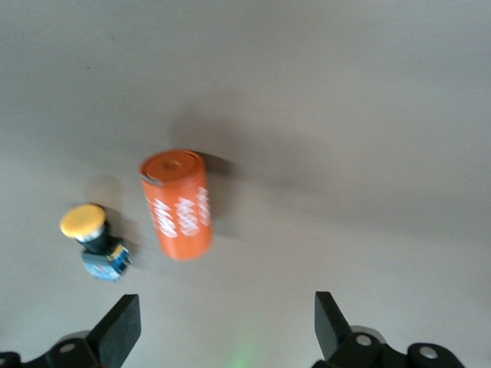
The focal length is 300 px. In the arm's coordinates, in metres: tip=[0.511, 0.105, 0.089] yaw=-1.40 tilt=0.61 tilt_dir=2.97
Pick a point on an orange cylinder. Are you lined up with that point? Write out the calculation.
Orange cylinder: at (173, 174)
Where the gripper would land if lowered vertically: (261, 193)
Gap right in the image ≈ -0.056 m
Gap up in the image ≈ 0.032 m
Image right, in the arm's axes = (cos(yaw), sin(yaw)) = (cos(-1.40), sin(-1.40)) = (0.170, -0.985)
Image up, in the arm's axes = (-sin(yaw), cos(yaw)) = (0.985, 0.170)
Move = gap right × image right + gap up × image up = -0.056 × (0.170, -0.985) + 0.032 × (0.985, 0.170) = (0.022, 0.061) m
New position = tip + move = (0.511, 0.105) + (0.022, 0.061) = (0.533, 0.166) m
Length of the move = √(0.022² + 0.061²) = 0.065 m
Lined up (within 0.02 m)? 0.065 ≥ 0.02, so no
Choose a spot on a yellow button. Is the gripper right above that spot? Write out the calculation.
Yellow button: at (86, 218)
Where the gripper would land if lowered vertically: (261, 193)
Gap right in the image ≈ -0.165 m
Gap up in the image ≈ -0.043 m
Image right, in the arm's axes = (cos(yaw), sin(yaw)) = (cos(-1.40), sin(-1.40)) = (0.170, -0.985)
Image up, in the arm's axes = (-sin(yaw), cos(yaw)) = (0.985, 0.170)
Move = gap right × image right + gap up × image up = -0.165 × (0.170, -0.985) + (-0.043) × (0.985, 0.170) = (-0.070, 0.155) m
New position = tip + move = (0.511, 0.105) + (-0.070, 0.155) = (0.441, 0.260) m
Length of the move = √((-0.070)² + 0.155²) = 0.170 m
Lined up (within 0.02 m)? 0.170 ≥ 0.02, so no
